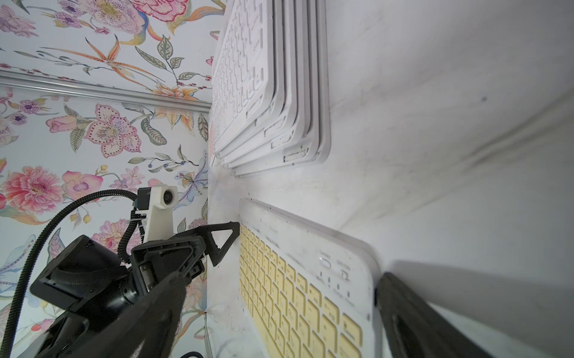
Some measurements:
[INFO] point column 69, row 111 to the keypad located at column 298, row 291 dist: 863 millimeters
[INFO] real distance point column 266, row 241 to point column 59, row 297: 252 millimeters
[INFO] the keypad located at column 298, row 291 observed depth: 150 millimeters
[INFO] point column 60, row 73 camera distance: 574 millimeters
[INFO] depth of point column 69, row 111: 625 millimeters
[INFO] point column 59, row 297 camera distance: 232 millimeters
